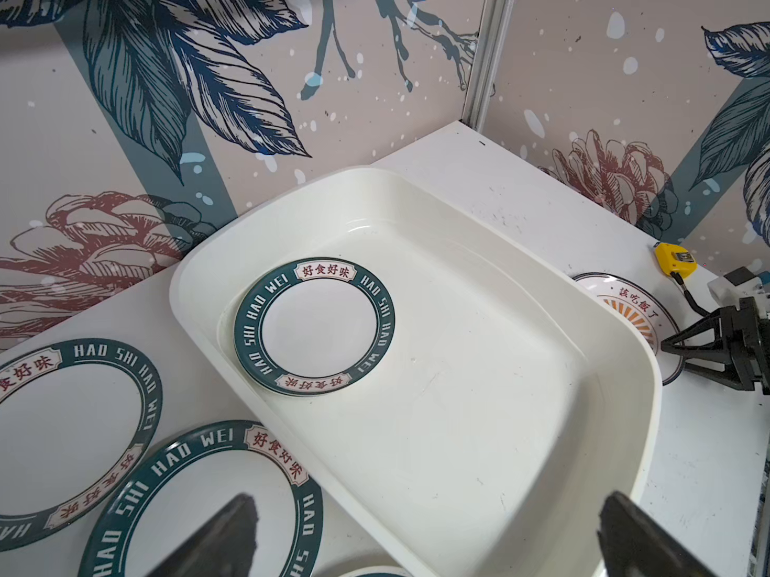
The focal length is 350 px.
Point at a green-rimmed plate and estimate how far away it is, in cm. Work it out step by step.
Pixel: (316, 315)
Edge pixels: (237, 351), (391, 300)
Span in pixels = sqrt((391 - 237)^2 + (351 - 300)^2) = 162 px
True span: about 18.0 cm
Distance = focal length * true span / span in pixels = 350 * 18.0 / 162 = 38.9 cm
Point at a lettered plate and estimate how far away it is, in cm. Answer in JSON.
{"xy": [225, 459], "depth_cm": 33.6}
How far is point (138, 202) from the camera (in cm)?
41.2
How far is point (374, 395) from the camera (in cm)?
39.6
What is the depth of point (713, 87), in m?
0.533
